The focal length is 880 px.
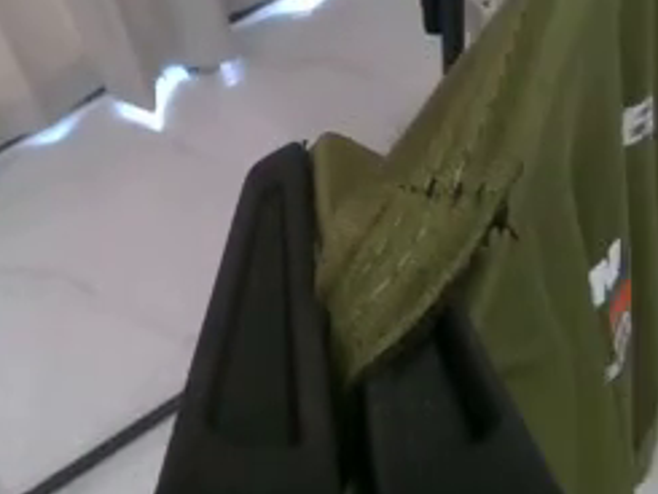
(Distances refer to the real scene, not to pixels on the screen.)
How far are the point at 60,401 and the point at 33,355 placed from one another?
0.099 m

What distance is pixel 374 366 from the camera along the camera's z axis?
0.407 feet

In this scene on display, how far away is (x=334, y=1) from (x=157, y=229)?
0.645 m

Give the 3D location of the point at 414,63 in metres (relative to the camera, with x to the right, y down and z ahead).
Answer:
(0.154, -0.334, 1.575)

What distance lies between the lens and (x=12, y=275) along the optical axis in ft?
4.453

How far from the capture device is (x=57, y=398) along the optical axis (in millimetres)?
1200

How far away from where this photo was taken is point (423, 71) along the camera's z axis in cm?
155.1

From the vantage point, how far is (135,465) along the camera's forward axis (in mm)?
1121

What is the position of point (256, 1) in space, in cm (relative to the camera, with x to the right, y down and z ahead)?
(-14.2, -48.5, 168.1)

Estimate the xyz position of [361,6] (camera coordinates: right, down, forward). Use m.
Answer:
(0.064, -0.475, 1.703)

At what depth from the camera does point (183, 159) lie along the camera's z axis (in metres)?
1.480

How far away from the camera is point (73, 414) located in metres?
1.181

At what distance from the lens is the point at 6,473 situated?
1.132 m

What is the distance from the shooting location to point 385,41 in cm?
162.5

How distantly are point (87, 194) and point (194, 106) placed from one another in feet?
0.873
